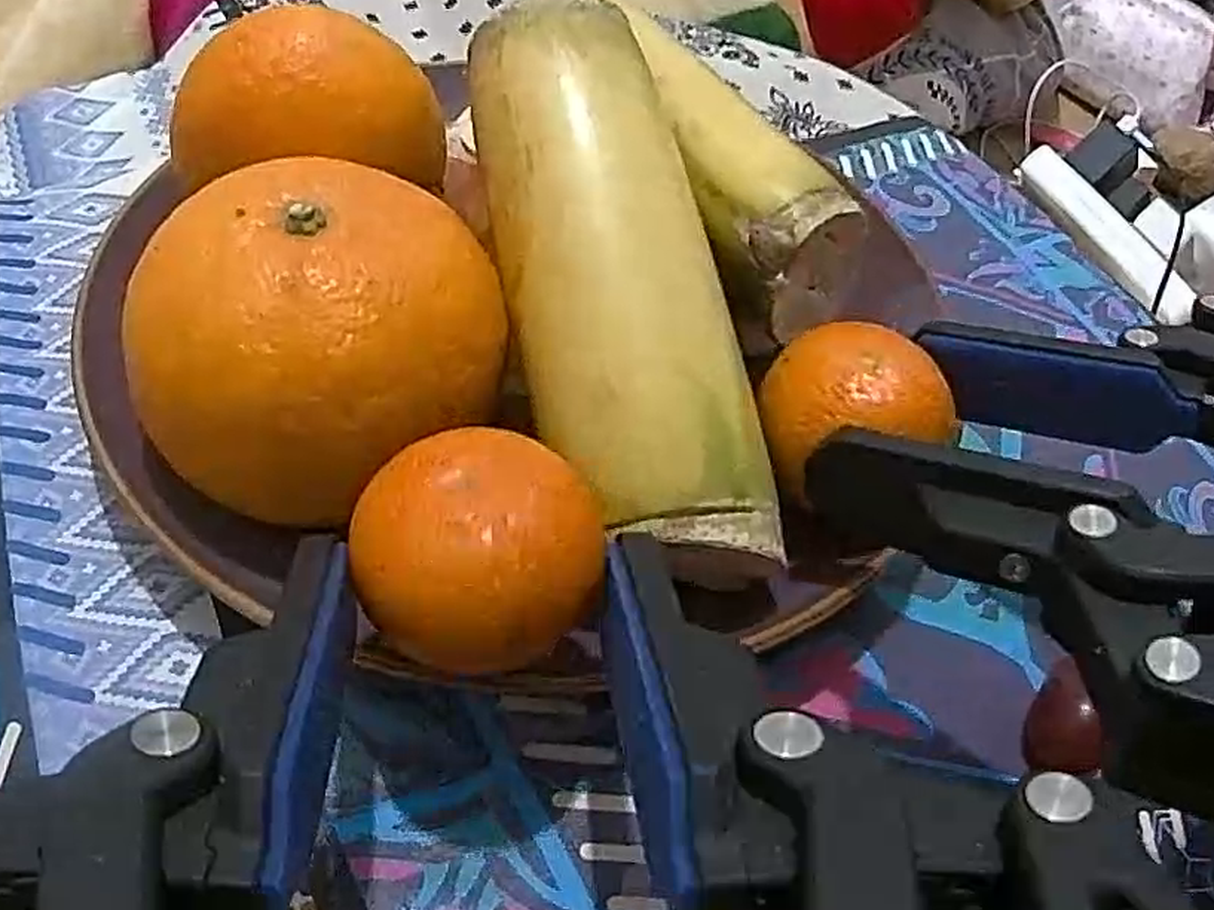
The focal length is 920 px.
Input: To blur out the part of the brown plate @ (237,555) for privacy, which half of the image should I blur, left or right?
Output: Left.
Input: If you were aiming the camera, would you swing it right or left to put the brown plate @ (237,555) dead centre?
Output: Left.
